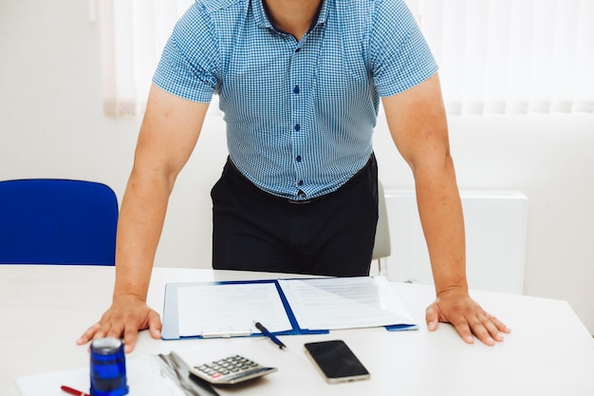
grip width for the black smartphone: 0.07 m
depth to the black smartphone: 1.68 m
the calculator vs the blue folder at (294, 330) bigger: the blue folder
the open folder at (281, 307) maximum length: 0.45 m
